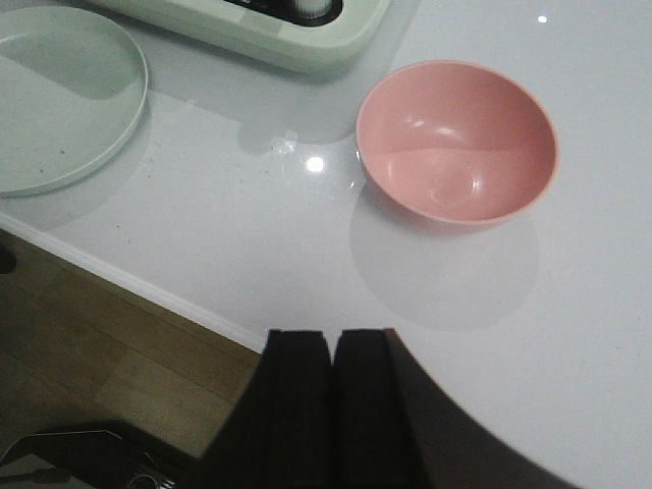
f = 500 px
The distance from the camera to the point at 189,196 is 14.8in.
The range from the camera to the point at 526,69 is 17.5in.
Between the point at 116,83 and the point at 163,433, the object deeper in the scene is the point at 163,433.
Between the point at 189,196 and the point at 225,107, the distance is 3.4in.
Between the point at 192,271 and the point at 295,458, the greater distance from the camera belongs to the point at 192,271.
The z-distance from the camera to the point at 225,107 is 16.3in.
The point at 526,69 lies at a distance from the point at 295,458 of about 17.8in.
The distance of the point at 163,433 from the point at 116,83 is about 32.5in.
